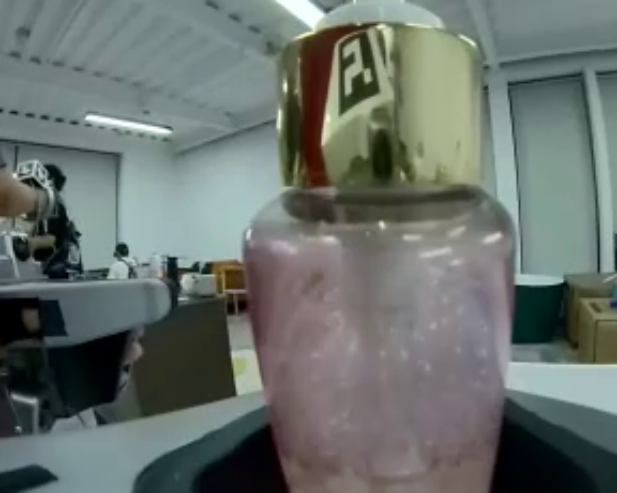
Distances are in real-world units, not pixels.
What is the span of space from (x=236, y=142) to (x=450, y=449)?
579.9 centimetres

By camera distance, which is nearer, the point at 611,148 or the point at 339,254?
the point at 339,254

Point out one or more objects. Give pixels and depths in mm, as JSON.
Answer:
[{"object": "bottle", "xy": [382, 393], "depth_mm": 62}]

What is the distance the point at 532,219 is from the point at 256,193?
3981mm

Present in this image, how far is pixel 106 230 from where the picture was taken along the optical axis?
5.762 m

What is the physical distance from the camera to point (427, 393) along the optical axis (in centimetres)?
6.0

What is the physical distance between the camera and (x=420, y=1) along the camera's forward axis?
226.2 centimetres

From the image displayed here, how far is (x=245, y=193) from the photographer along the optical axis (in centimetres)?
534.1

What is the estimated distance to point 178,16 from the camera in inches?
91.96

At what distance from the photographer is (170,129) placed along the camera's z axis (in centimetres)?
474.8

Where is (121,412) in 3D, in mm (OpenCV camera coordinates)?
(-898, 759, 1407)

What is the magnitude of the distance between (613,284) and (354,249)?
9.539ft

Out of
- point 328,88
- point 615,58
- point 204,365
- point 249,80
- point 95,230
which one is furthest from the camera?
point 95,230

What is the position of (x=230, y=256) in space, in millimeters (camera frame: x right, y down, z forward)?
(-1332, 166, 5648)

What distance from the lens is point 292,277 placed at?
2.62 inches

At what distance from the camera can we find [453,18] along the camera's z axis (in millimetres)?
2423

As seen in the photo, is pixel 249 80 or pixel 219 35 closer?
pixel 219 35

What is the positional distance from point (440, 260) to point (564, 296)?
10.429 feet
